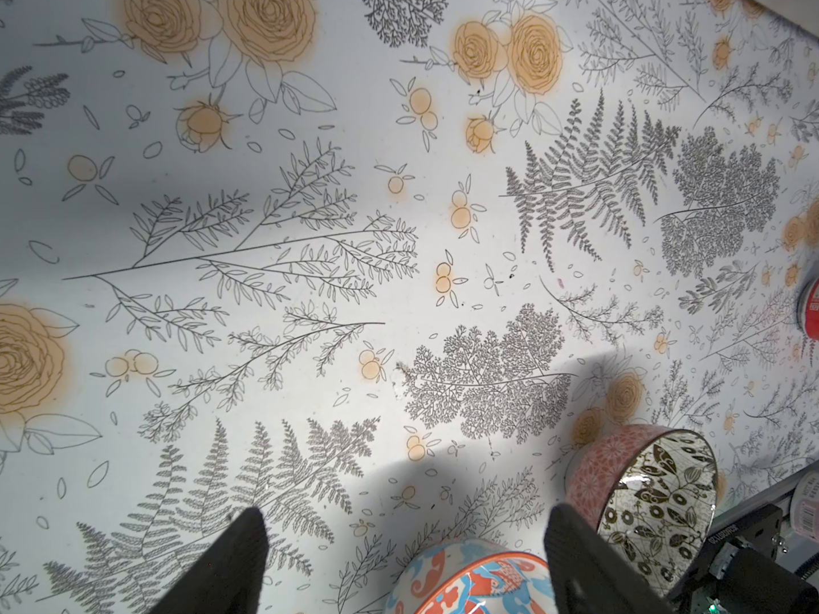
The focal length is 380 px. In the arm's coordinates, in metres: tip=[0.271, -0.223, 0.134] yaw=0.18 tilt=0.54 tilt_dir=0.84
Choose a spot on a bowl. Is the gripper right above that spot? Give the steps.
Bowl: at (471, 598)
Spot straight below the gripper: (306, 377)
Offset right in the image ≈ 0.099 m
Offset up in the image ≈ -0.155 m
Image right, in the arm's axes = (cos(yaw), sin(yaw)) = (cos(0.18), sin(0.18)) = (0.984, 0.179)
Image up, in the arm's axes = (-sin(yaw), cos(yaw)) = (-0.179, 0.984)
Move = offset right × image right + offset up × image up = 0.099 × (0.984, 0.179) + (-0.155) × (-0.179, 0.984) = (0.125, -0.135) m
New position = tip + move = (0.271, -0.223) + (0.125, -0.135) = (0.396, -0.358) m
Distance to move = √(0.125² + (-0.135)²) = 0.184 m
Lined up (within 0.02 m)? 0.184 ≥ 0.02, so no
